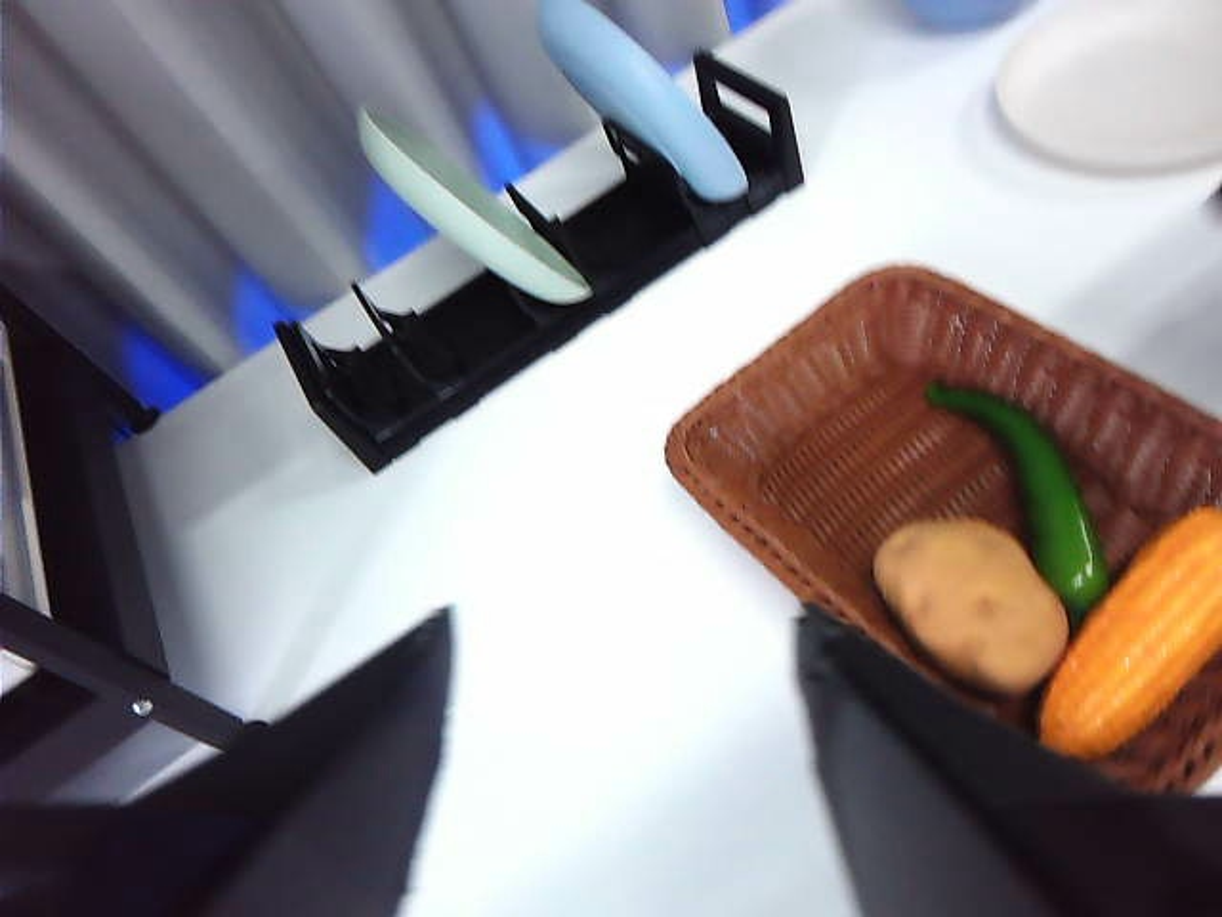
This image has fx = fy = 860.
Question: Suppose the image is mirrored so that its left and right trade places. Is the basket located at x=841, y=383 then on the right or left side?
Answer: left

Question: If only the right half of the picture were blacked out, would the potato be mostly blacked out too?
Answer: yes

